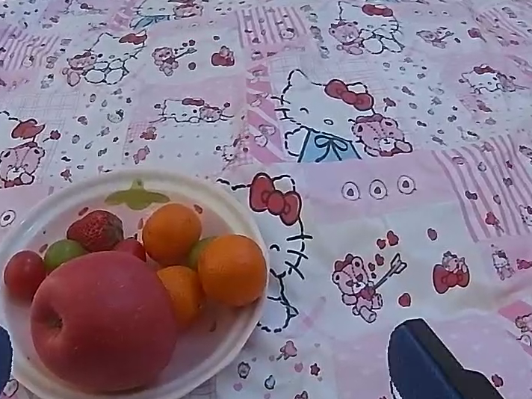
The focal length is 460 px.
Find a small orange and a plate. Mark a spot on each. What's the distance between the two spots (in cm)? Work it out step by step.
Small orange: at (232, 268), depth ≈ 26.8 cm
Plate: at (132, 193), depth ≈ 37.0 cm
Difference across the image ≈ 8.5 cm
Depth difference = 37.0 - 26.8 = 10.2 cm
Straight-line distance = sqrt(difference across the image^2 + depth difference^2) = sqrt(8.5^2 + 10.2^2) = 13.3 cm
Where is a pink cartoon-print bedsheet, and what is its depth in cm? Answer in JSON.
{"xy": [451, 143], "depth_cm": 35.1}
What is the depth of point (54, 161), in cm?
40.8
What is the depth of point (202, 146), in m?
0.402
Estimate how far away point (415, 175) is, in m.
0.334
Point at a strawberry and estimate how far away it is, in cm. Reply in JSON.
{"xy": [99, 231], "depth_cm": 32.6}
